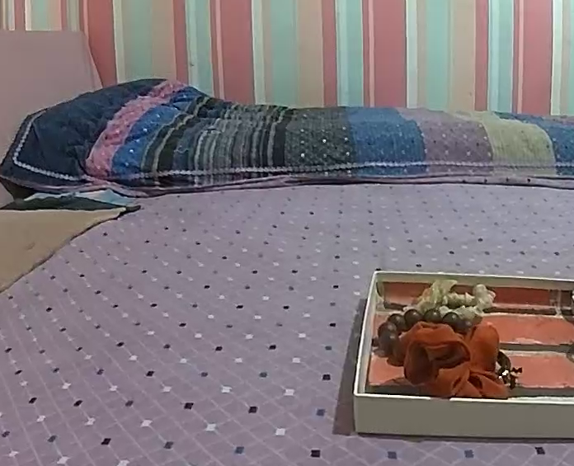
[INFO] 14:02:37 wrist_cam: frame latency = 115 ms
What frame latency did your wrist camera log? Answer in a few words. 115 ms
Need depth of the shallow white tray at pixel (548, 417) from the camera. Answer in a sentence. The z-distance from the camera to the shallow white tray at pixel (548, 417) is 12.1 inches.
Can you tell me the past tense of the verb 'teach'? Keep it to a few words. Taught
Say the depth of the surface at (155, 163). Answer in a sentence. The surface at (155, 163) lies at roughly 49.5 inches from the camera.
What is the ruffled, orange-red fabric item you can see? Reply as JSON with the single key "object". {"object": "scrunchie"}
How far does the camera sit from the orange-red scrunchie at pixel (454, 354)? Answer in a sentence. The distance between the lens and the orange-red scrunchie at pixel (454, 354) is 12.9 inches.
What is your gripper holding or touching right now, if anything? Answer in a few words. Nothing that can be seen
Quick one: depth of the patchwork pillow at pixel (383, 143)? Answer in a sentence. Along the camera's viewing axis, the patchwork pillow at pixel (383, 143) is 46.8 inches out.
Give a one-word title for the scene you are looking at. Bedroom
